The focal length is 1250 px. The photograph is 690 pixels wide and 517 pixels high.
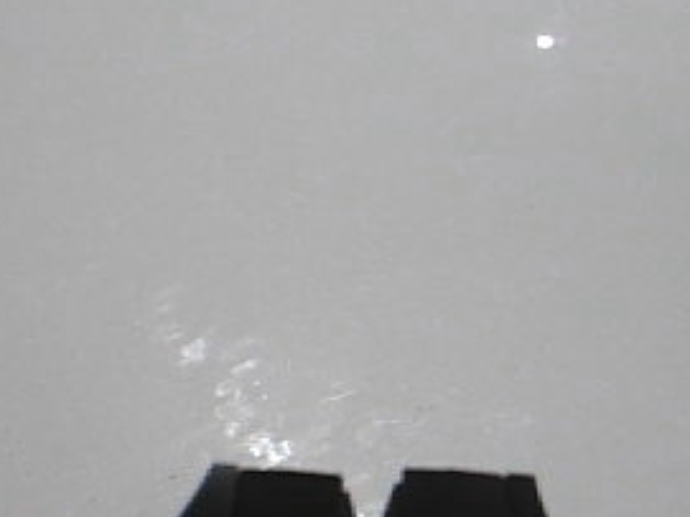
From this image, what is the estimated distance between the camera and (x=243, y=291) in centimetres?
47.1

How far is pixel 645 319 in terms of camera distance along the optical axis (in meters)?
0.448

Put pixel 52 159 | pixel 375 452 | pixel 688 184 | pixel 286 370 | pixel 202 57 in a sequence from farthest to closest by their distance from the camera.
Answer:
pixel 202 57 > pixel 52 159 > pixel 688 184 > pixel 286 370 > pixel 375 452

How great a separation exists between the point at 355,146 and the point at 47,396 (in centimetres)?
16.7

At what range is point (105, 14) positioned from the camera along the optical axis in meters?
0.603

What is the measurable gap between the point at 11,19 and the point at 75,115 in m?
0.085

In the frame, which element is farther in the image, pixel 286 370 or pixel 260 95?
pixel 260 95

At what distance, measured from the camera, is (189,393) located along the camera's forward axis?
438 mm

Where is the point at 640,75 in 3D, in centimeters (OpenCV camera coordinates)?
(12.9, -8.0, 54.4)

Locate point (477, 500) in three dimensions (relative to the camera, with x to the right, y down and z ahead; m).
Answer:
(0.012, 0.022, 0.111)

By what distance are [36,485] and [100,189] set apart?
0.474ft

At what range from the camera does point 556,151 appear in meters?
0.514

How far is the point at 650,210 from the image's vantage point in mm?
485

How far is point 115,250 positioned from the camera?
0.490 metres

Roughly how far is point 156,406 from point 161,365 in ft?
0.060

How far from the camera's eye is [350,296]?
46.6 cm

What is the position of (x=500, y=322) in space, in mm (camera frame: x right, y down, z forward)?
(56, 23, 451)

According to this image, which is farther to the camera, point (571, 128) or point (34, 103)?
point (34, 103)

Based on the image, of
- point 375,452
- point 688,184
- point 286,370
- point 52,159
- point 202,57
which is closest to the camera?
point 375,452

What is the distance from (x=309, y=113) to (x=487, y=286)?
12.7 cm

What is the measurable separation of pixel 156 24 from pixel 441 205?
18.5 cm

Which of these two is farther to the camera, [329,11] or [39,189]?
[329,11]

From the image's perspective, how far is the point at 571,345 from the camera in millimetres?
442
